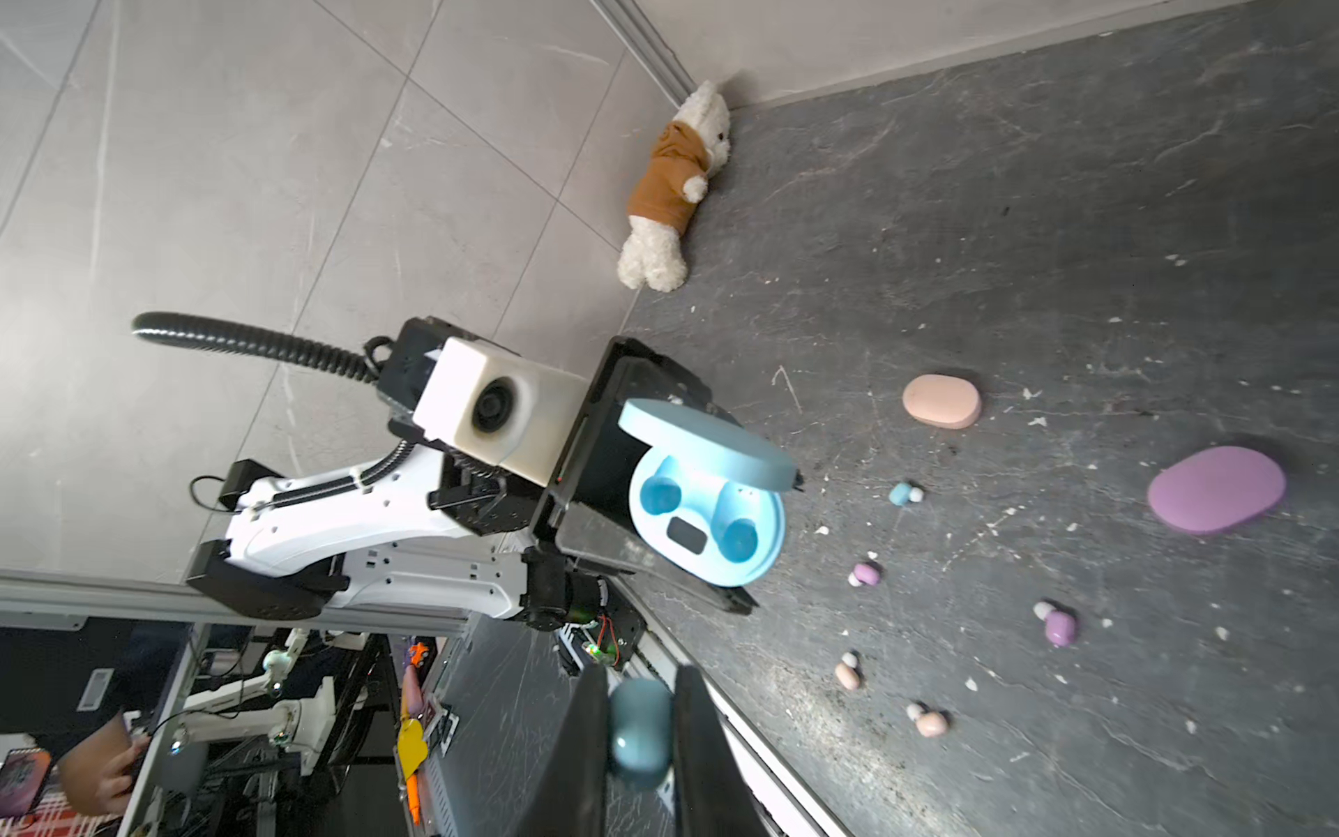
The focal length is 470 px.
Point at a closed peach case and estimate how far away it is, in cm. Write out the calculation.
Pixel: (942, 402)
Endpoints: (939, 428), (945, 375)
Apparent size = sqrt((945 - 939)**2 + (428 - 375)**2) = 53 px
Real size ~ 4.5 cm
Distance from the camera = focal length * real size / apparent size = 470 * 4.5 / 53 = 39.9 cm
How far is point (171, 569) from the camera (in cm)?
64.4
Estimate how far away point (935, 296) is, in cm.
47.4
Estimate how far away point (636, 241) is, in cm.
82.6
